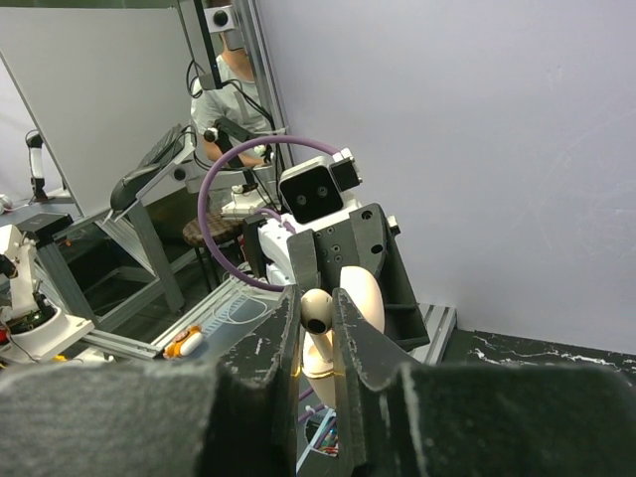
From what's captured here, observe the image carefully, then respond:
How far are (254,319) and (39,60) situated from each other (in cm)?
181.0

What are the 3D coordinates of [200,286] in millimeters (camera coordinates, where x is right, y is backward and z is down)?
(-851, -2720, 308)

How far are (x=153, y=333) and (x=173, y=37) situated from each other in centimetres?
183.2

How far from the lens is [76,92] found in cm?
193.1

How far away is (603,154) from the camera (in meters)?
0.516

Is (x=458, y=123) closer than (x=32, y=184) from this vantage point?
Yes

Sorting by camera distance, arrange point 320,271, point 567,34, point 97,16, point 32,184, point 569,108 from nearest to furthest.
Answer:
point 320,271
point 567,34
point 569,108
point 97,16
point 32,184

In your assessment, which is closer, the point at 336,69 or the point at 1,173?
the point at 336,69

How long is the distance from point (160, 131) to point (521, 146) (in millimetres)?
2264

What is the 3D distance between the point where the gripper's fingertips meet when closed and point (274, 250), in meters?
0.383

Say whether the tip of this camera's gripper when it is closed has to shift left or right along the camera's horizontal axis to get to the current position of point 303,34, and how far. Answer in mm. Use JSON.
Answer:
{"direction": "left", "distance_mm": 29}

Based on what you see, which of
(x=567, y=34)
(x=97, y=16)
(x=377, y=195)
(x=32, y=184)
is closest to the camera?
(x=567, y=34)

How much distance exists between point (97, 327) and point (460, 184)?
7.248ft

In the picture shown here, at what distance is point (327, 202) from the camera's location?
306 millimetres

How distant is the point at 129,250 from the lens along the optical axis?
2592 millimetres

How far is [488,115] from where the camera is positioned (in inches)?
22.31

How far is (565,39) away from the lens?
0.482 metres

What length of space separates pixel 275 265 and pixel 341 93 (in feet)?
1.058

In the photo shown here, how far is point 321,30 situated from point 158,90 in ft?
6.673

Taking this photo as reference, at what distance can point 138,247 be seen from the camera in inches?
98.75

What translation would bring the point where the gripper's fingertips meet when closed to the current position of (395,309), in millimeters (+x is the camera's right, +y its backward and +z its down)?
(45, -84, 21)

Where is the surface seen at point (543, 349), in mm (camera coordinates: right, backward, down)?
(353, -616, 170)

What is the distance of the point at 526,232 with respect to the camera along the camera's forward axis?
614mm

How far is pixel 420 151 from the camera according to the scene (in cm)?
64.3

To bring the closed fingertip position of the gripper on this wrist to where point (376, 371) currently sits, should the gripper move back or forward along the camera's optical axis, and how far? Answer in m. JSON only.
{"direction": "back", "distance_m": 0.078}

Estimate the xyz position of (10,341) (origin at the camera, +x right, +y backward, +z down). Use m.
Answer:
(-0.676, -0.835, 0.214)

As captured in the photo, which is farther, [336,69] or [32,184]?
[32,184]
